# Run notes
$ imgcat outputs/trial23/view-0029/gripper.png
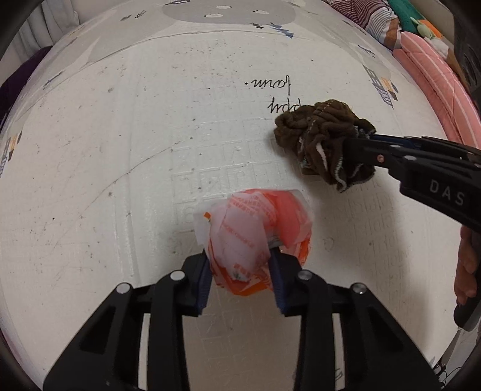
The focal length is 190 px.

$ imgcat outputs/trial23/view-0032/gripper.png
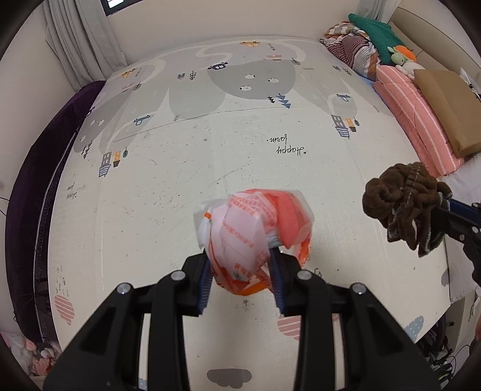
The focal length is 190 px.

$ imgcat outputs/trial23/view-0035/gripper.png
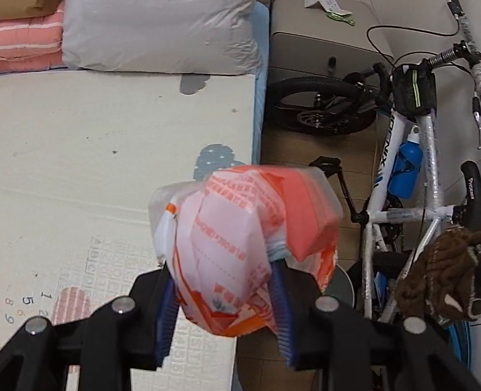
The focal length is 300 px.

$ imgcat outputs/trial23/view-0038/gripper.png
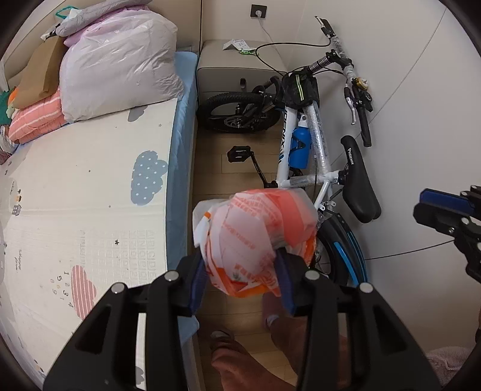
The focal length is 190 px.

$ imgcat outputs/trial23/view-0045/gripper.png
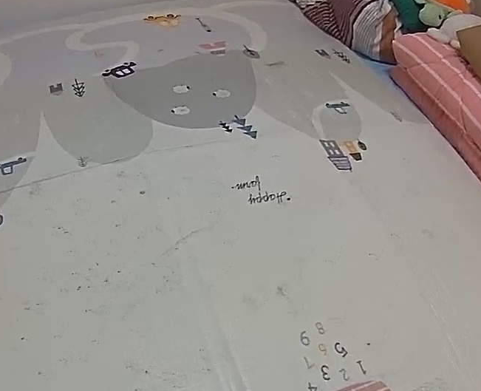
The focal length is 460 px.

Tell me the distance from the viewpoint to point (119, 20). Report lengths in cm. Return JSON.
{"answer_cm": 144.7}

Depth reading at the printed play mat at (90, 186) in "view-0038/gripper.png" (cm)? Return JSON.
{"answer_cm": 41.1}

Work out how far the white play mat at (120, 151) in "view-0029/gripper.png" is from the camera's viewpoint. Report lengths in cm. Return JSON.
{"answer_cm": 15.6}

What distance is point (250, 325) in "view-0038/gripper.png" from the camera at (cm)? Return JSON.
{"answer_cm": 74.4}

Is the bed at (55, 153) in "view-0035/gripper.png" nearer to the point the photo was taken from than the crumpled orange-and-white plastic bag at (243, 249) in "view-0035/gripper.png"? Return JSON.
{"answer": false}

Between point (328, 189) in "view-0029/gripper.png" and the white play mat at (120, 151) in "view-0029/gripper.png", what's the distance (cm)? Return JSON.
{"answer_cm": 21.8}

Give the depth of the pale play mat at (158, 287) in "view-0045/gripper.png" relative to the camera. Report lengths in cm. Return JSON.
{"answer_cm": 73.2}

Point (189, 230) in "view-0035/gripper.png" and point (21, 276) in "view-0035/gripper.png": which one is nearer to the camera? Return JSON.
{"answer": "point (189, 230) in \"view-0035/gripper.png\""}

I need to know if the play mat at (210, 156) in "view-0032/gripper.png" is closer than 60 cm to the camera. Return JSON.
{"answer": true}

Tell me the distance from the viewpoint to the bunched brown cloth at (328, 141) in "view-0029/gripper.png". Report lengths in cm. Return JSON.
{"answer_cm": 13.2}

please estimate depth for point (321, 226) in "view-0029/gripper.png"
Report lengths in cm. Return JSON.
{"answer_cm": 16.2}

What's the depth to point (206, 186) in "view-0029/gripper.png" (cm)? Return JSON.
{"answer_cm": 16.0}

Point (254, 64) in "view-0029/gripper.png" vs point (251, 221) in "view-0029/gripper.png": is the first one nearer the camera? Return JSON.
{"answer": false}

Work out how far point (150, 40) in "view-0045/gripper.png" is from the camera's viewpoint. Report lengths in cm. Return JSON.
{"answer_cm": 134.5}

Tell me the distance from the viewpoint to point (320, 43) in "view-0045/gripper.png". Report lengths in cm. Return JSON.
{"answer_cm": 146.1}

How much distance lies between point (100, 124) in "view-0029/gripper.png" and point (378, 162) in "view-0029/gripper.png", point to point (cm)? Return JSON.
{"answer_cm": 27.6}

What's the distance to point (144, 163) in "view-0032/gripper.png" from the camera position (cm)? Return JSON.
{"answer_cm": 50.6}

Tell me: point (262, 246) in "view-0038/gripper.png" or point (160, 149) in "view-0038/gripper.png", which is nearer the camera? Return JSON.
{"answer": "point (262, 246) in \"view-0038/gripper.png\""}

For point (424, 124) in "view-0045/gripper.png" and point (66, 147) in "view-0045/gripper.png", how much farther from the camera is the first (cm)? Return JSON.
{"answer_cm": 25.2}

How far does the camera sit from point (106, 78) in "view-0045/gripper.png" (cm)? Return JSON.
{"answer_cm": 116.9}

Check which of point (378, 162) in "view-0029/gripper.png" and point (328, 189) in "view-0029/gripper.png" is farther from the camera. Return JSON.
{"answer": "point (328, 189) in \"view-0029/gripper.png\""}

